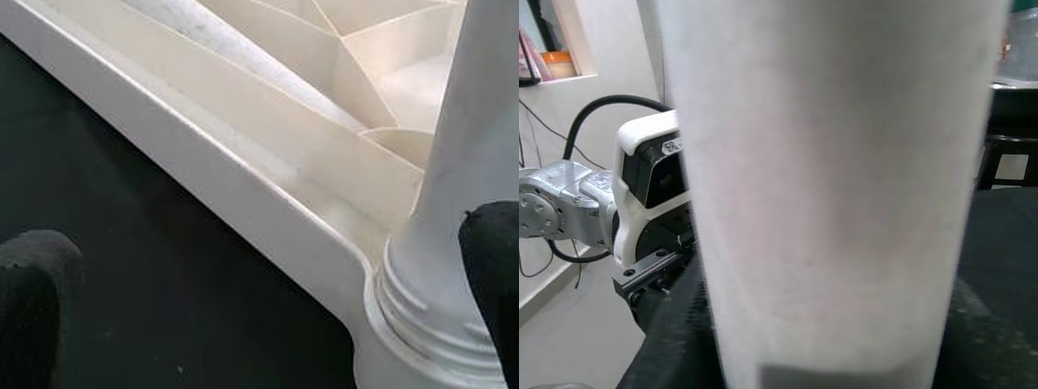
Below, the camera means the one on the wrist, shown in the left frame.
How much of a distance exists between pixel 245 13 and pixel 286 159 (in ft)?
0.37

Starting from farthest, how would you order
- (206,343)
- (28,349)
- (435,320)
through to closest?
(206,343)
(435,320)
(28,349)

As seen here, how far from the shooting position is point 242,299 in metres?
0.21

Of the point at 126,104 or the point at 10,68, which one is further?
the point at 10,68

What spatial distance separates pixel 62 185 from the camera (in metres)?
0.25

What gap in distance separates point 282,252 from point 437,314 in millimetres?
70

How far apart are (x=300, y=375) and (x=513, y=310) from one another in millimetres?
109

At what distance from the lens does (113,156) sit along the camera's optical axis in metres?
0.27

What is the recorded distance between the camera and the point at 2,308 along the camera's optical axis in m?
0.07

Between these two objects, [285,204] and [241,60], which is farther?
[241,60]

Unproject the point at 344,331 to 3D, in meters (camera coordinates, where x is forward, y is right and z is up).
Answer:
(0.197, 0.026, -0.043)

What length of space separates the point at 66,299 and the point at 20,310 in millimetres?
17

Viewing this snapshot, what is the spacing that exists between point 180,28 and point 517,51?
22.0 cm

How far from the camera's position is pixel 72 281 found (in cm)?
9.5

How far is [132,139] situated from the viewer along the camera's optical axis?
0.27 m

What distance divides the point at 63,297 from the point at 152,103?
15.8 cm

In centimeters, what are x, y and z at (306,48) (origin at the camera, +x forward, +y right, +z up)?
(30.6, 2.3, 7.2)

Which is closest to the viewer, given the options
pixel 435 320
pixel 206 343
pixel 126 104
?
pixel 435 320

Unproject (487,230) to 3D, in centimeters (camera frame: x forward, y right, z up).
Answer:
(9.4, 3.4, -0.5)

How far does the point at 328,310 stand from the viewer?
0.635 feet

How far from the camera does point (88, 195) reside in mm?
247

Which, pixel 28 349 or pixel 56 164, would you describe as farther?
pixel 56 164

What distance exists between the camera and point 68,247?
0.318 feet
